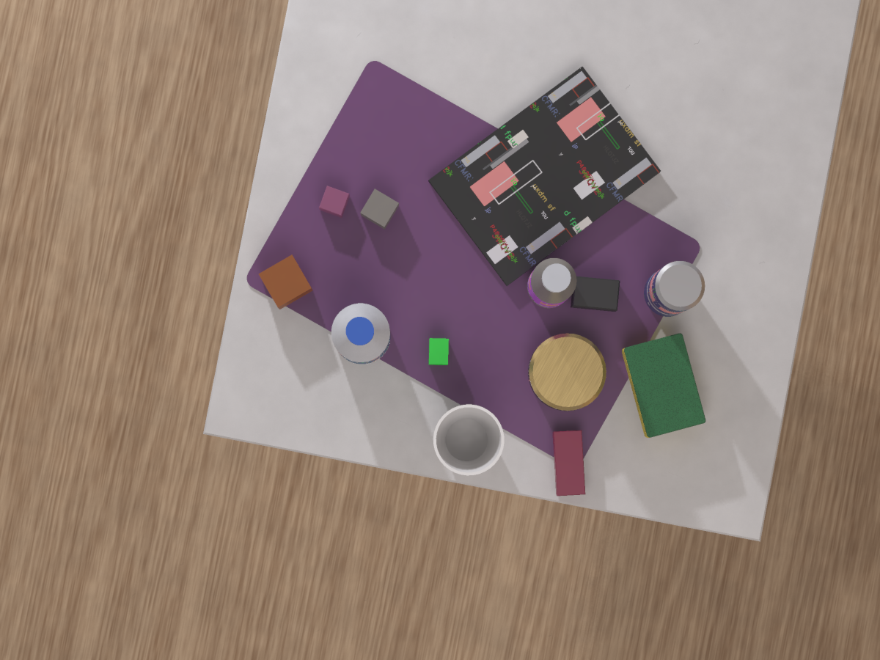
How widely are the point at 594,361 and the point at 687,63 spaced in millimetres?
355

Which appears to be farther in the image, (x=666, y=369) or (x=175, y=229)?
(x=175, y=229)

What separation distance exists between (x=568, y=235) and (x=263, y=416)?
0.394 m

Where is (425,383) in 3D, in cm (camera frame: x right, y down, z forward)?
(-1.6, 5.9, 272.6)

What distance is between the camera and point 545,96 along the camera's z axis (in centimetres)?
272.8

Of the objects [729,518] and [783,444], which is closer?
[729,518]

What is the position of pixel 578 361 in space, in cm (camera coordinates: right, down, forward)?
(15.3, 3.5, 269.4)

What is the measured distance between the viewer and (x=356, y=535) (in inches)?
132.97

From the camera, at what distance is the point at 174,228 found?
11.134 feet

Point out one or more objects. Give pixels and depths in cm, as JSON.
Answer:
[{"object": "block", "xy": [438, 351], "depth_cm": 269.6}, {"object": "book", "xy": [544, 176], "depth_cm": 272.4}]

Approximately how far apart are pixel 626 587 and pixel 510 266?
2.639 feet

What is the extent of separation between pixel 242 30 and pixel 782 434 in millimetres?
934

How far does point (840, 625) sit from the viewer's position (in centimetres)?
338.0

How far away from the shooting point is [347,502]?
337.9 centimetres

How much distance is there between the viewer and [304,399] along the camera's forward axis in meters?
2.726

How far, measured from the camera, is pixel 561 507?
338.3 centimetres

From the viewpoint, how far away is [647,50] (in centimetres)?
274.9

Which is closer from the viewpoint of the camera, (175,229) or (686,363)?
(686,363)
